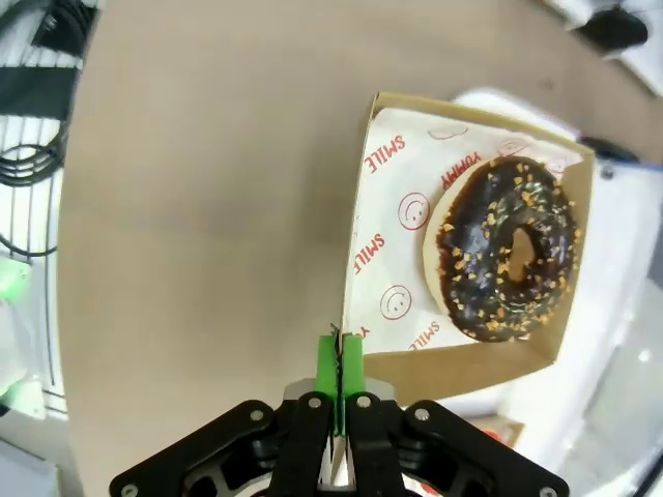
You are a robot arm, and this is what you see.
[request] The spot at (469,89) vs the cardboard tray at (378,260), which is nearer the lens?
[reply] cardboard tray at (378,260)
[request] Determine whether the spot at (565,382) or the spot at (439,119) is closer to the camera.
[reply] spot at (439,119)
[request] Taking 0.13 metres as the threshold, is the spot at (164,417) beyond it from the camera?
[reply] Yes
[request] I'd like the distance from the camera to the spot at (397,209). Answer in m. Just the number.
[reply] 0.158
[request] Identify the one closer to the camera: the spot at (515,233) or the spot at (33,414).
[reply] spot at (515,233)
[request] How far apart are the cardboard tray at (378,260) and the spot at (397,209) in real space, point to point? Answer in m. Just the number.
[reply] 0.023
